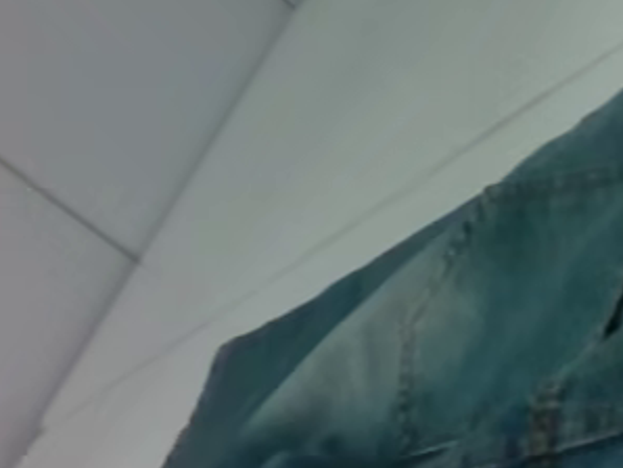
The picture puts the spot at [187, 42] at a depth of 126.8 cm.
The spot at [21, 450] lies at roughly 104.3 cm from the camera.
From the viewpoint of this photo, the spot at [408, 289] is 49.5 cm away.
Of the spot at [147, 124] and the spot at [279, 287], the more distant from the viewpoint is the spot at [147, 124].
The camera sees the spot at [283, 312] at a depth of 71.7 cm.
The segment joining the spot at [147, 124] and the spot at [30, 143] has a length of 11.9 cm.
